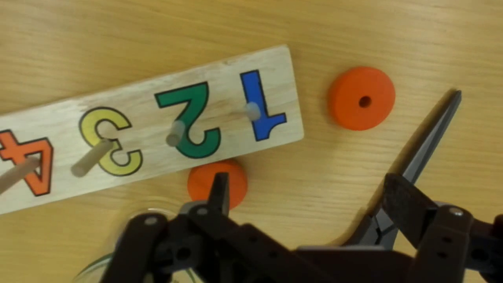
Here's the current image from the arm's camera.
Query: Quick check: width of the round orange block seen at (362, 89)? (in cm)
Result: 3.7 centimeters.
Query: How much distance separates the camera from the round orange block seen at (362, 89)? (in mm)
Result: 157 millimeters.
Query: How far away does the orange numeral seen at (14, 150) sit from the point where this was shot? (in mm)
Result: 157 millimeters.
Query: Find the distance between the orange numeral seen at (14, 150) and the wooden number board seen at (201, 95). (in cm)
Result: 10.6 centimeters.
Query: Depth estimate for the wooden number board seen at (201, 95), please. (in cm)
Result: 15.4 centimeters.
